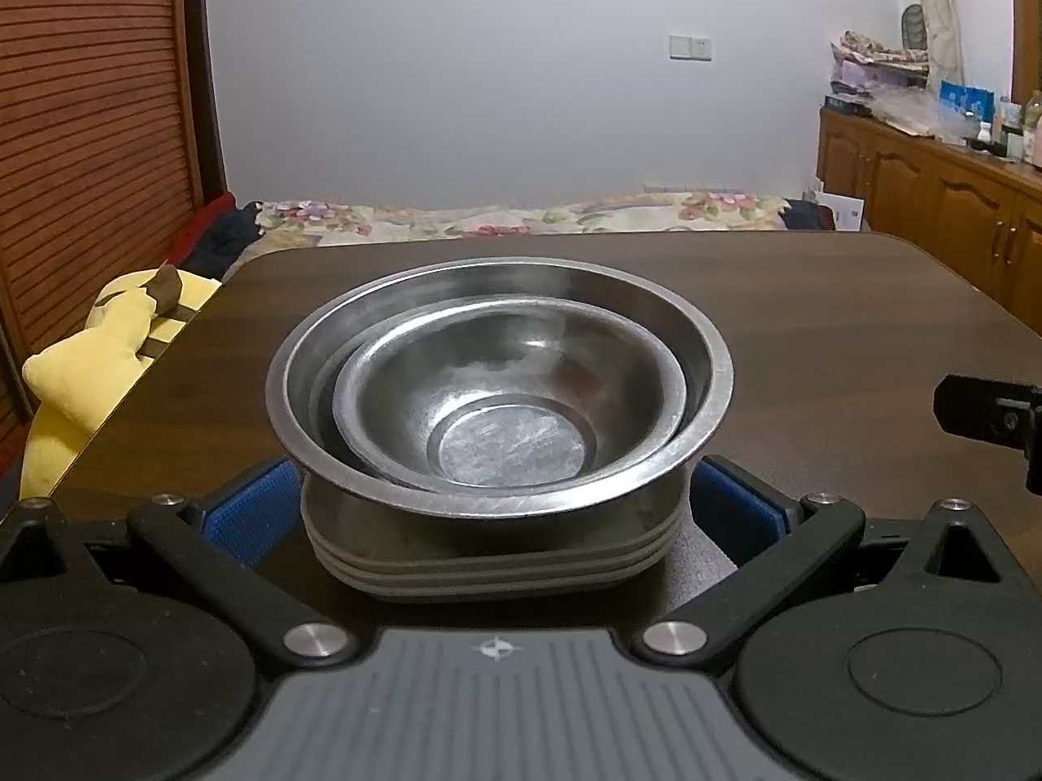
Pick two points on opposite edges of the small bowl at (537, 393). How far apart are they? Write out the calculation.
Actual size ≈ 13.4 cm
Edges: (333, 395), (685, 389)
Size in the image = √((685 − 333)² + (395 − 389)²) = 352 px
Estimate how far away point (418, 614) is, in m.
0.201
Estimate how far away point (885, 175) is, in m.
1.740
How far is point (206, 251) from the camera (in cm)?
117.6
